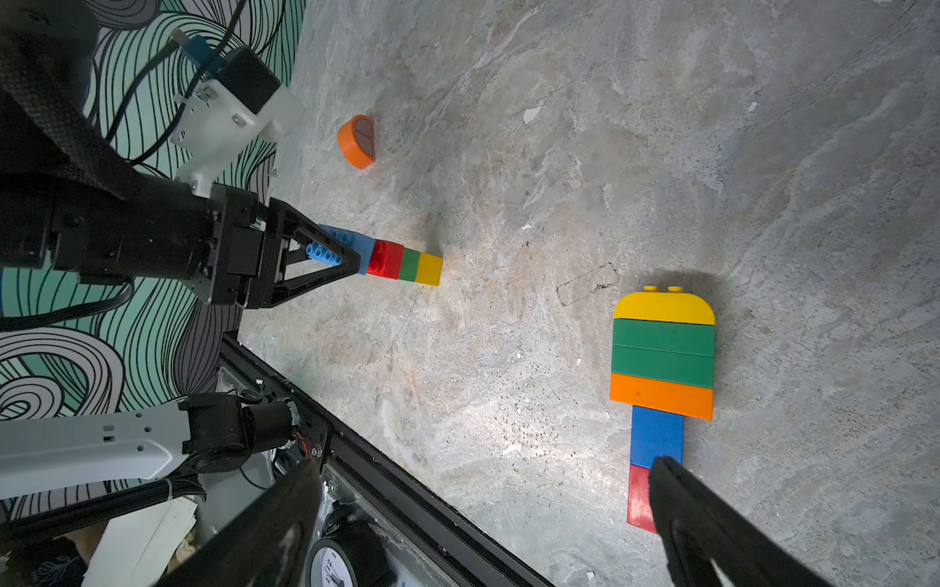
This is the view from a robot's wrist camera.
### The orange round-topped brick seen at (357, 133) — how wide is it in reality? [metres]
0.049 m

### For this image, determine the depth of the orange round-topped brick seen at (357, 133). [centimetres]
46.2 cm

